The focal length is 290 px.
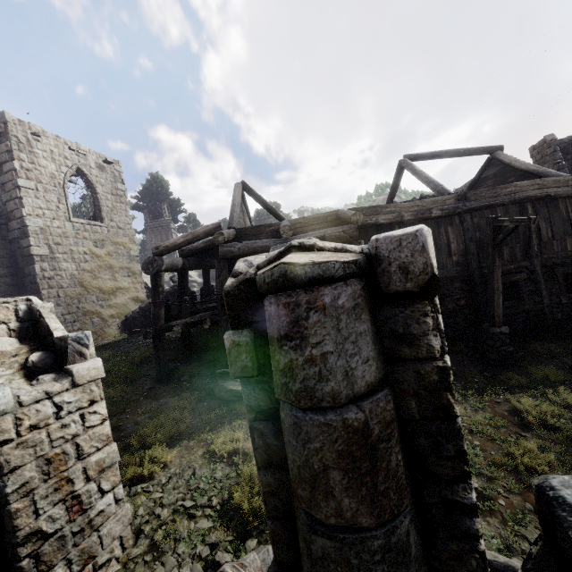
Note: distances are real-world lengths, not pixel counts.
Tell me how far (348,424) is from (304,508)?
1.94 feet

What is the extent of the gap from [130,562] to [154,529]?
1.62 feet

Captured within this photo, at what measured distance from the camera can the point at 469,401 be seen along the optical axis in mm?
7590

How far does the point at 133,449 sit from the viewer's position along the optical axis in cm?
642

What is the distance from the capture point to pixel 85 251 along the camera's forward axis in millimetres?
14805

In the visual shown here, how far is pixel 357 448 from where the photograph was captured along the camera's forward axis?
1.39 metres

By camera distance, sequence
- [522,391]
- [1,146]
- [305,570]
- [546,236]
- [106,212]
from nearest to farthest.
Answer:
1. [305,570]
2. [522,391]
3. [546,236]
4. [1,146]
5. [106,212]

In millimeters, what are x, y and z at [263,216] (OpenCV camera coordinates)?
(-4470, -13585, 56094)

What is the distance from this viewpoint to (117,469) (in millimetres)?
4406

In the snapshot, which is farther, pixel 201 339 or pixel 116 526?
pixel 201 339

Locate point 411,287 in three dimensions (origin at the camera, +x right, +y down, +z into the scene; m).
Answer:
(0.66, 0.01, 1.50)

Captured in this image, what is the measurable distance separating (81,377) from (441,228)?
12.2 meters

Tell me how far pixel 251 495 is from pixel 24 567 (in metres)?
3.03

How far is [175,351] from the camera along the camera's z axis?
1250 cm

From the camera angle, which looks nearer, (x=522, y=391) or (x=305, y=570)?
(x=305, y=570)

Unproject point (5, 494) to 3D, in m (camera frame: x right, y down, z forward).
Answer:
(-3.18, 2.37, 3.25)

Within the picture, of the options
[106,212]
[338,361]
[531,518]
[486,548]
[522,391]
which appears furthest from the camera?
[106,212]

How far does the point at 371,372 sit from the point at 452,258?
1172 centimetres

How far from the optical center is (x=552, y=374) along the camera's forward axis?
8406mm

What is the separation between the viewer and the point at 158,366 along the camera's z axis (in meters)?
9.63

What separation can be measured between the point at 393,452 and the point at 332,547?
56cm

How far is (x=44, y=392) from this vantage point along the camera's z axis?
12.2 feet

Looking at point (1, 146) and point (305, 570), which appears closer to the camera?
point (305, 570)
